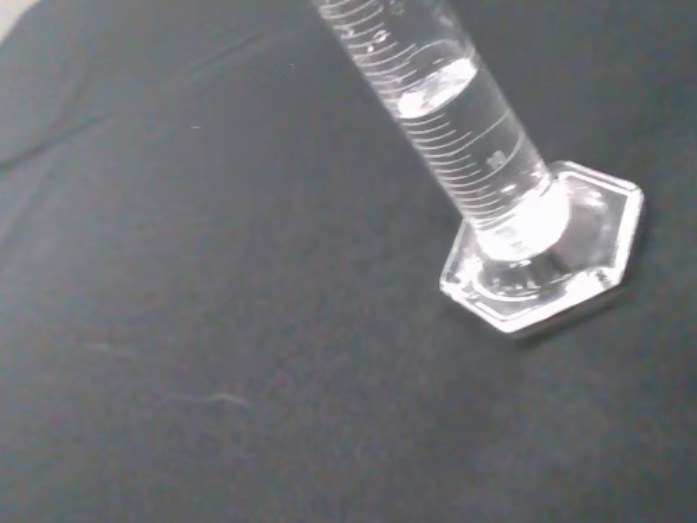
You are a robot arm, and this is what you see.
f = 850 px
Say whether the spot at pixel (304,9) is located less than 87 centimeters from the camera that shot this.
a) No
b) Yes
b
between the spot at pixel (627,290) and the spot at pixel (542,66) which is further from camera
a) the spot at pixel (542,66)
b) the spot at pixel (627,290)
a
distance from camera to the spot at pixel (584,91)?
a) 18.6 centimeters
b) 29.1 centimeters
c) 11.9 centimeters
b
